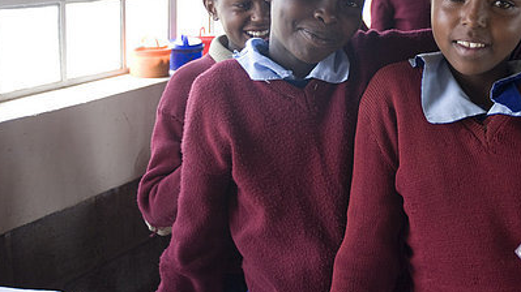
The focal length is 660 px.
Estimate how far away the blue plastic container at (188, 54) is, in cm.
239.5
